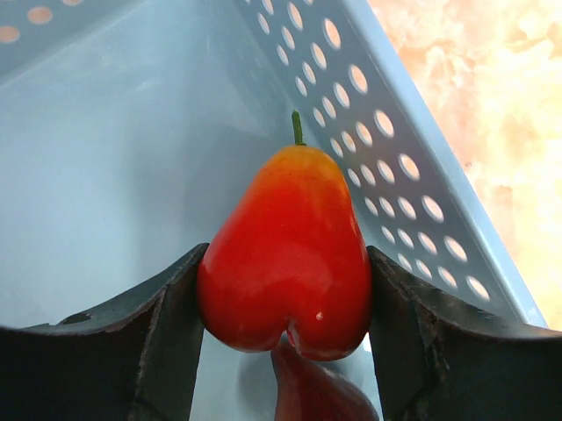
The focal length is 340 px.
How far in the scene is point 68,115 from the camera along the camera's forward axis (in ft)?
0.506

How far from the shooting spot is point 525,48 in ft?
0.581

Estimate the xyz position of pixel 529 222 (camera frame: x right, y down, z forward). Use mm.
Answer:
(131, 6, 182)

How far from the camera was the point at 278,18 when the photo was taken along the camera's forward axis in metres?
0.125

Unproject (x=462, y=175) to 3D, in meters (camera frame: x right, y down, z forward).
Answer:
(0.046, -0.009, 0.090)

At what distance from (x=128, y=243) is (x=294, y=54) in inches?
4.39

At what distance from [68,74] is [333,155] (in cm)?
12.5

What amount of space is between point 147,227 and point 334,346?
103 mm

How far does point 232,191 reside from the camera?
0.163 m

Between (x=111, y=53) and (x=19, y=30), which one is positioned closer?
(x=19, y=30)

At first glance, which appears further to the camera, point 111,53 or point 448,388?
point 111,53

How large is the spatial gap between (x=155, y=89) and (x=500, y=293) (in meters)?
0.157

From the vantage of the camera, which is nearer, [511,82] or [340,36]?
[340,36]

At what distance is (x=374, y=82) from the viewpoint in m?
0.094

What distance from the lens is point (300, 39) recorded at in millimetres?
118

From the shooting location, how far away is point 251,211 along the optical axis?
11.7cm

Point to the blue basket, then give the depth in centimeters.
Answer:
(413, 175), 10.3 centimeters

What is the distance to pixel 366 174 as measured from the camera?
0.135m
